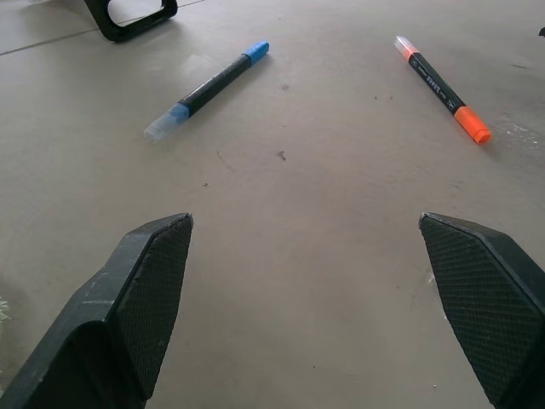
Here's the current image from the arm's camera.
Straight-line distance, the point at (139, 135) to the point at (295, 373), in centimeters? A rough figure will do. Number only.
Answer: 15
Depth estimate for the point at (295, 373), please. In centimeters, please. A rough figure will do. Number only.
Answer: 12
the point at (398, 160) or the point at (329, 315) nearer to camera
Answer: point at (329, 315)
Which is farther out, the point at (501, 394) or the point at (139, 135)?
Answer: point at (139, 135)
